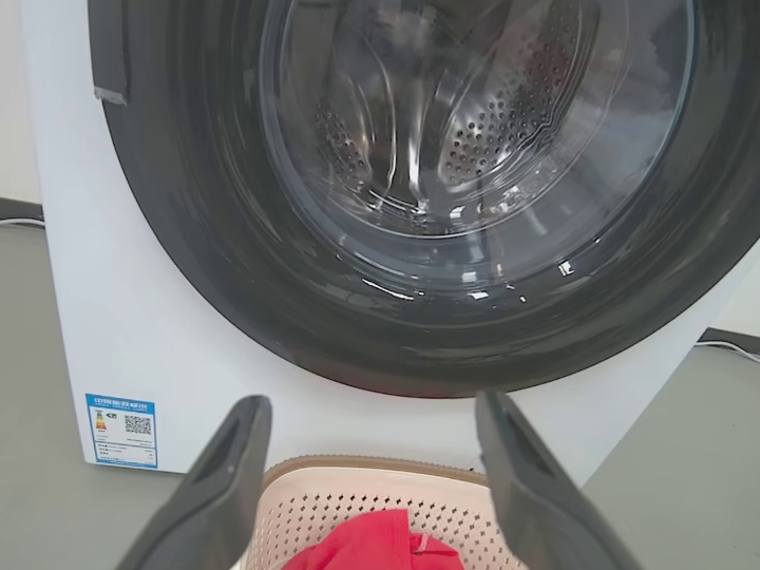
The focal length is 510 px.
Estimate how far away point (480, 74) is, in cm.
39.5
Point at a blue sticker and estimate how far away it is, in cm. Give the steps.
Pixel: (121, 417)
Endpoints: (92, 431), (154, 431)
Apparent size = 154 − 92 = 62 px
True size ≈ 6.9 cm
Depth = focal length × true size ÷ apparent size = 510 × 6.9 ÷ 62 = 56.8 cm
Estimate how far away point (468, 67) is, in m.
0.392
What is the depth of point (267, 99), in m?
0.370
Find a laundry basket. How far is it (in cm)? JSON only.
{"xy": [323, 488], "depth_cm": 52.7}
